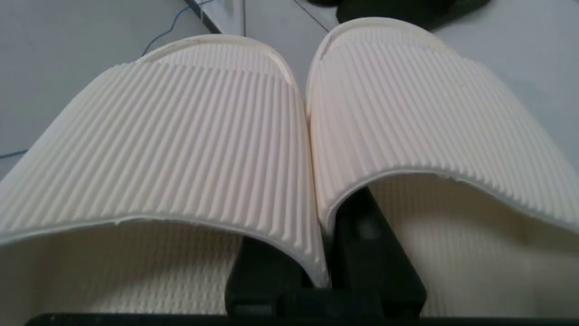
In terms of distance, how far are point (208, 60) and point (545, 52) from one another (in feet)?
1.249

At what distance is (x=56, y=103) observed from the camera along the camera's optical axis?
1.159 m

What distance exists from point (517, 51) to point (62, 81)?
1.480 meters

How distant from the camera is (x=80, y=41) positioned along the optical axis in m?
1.281

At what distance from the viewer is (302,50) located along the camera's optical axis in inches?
14.97

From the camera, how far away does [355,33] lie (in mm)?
170

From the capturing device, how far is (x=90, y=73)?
1.223m

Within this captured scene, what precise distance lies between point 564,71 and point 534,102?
7.5cm

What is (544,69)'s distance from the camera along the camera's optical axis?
1.046 feet

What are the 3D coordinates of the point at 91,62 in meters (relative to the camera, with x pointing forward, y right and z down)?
(1.247, -0.835, -0.418)

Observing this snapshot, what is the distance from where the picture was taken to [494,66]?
0.310m

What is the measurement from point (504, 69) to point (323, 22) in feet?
0.647

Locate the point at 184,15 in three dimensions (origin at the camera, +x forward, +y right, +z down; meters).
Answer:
(1.387, -0.492, -0.685)

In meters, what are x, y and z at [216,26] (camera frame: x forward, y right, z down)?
(1.290, -0.315, -0.589)

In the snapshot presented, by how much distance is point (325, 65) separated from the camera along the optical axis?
0.141 m

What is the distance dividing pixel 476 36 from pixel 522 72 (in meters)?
0.062

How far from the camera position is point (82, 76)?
47.90 inches
